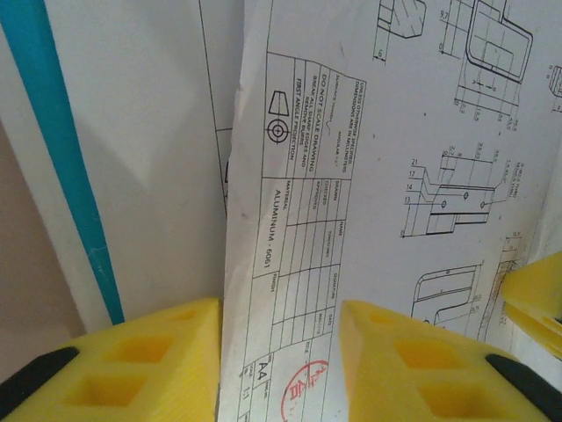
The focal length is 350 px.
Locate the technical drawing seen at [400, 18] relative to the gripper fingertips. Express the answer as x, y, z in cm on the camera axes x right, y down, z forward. [3.9, -9.3, 1.7]
